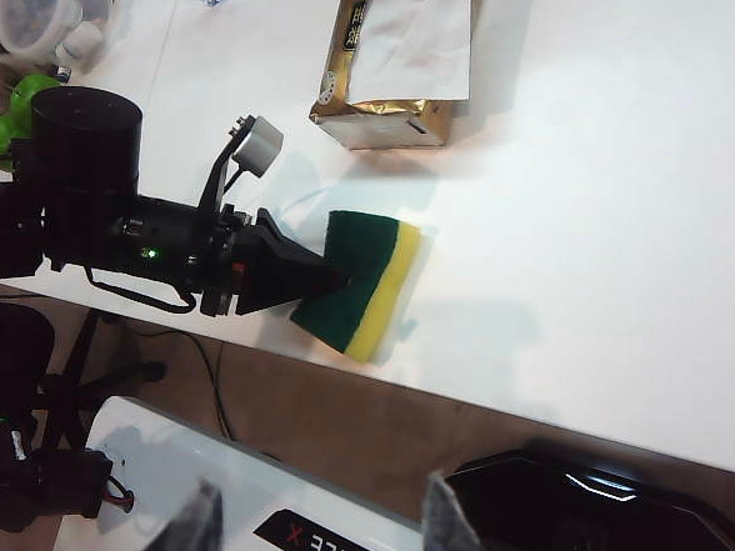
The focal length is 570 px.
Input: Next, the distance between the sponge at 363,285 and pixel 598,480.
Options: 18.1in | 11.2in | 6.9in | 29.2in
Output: 29.2in
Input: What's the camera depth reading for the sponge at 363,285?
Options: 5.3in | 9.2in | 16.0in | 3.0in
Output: 16.0in
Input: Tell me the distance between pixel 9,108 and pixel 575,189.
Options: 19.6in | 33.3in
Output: 33.3in
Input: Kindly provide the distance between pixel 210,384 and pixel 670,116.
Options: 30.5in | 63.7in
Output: 63.7in
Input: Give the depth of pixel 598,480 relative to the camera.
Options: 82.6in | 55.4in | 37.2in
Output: 37.2in
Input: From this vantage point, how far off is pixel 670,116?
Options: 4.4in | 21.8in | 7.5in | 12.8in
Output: 12.8in
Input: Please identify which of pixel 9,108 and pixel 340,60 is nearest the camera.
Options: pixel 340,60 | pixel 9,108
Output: pixel 340,60
